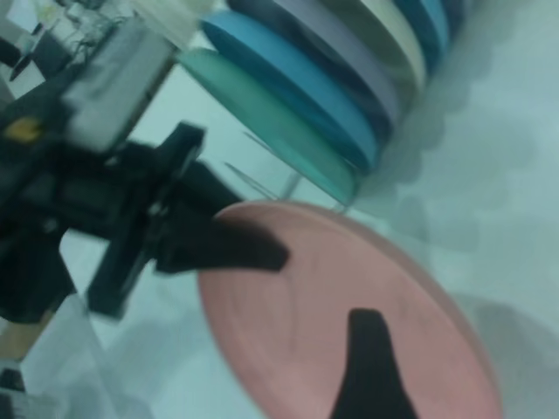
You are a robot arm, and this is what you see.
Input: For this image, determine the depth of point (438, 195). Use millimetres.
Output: Approximately 467 millimetres.
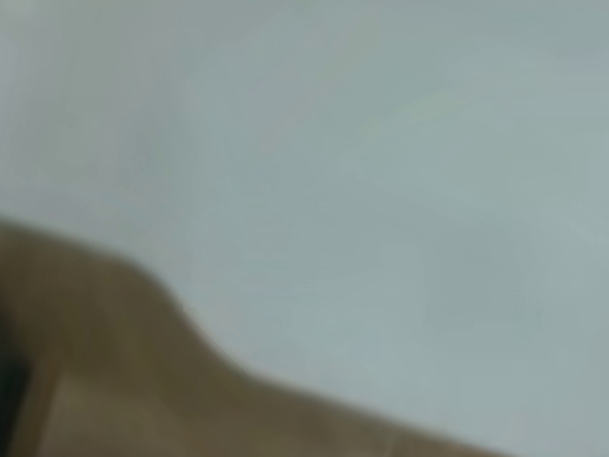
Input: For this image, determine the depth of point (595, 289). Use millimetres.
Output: Approximately 414 millimetres.
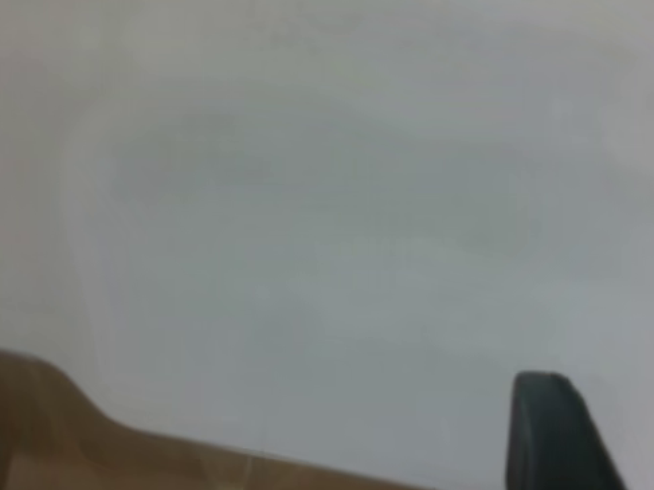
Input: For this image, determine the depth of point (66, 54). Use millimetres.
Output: Approximately 482 millimetres.
